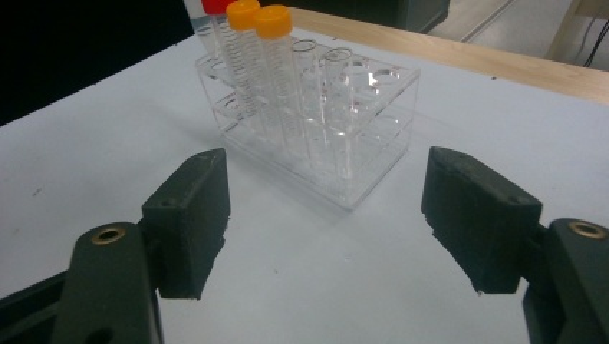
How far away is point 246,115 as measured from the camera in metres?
0.257

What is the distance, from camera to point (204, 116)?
12.77 inches

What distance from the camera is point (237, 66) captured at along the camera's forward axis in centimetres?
22.6

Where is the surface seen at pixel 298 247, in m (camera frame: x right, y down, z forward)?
(-0.004, 0.050, 0.208)

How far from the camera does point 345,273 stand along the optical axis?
19.2cm

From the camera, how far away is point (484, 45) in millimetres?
1708

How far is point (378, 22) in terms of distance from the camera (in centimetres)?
138.6

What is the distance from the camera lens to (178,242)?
0.071 m

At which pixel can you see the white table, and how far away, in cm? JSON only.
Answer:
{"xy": [94, 151], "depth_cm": 30.3}

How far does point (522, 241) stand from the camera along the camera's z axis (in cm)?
7.1

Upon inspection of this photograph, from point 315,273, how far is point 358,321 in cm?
3.8

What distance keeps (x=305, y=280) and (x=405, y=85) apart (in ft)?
0.454

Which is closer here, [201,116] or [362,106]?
[362,106]

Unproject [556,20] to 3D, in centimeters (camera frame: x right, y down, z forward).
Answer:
(148.0, -88.9, 182.1)

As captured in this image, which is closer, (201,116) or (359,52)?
(201,116)

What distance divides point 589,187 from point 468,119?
0.098m

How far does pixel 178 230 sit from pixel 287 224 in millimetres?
154

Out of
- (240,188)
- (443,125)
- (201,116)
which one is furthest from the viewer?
(201,116)
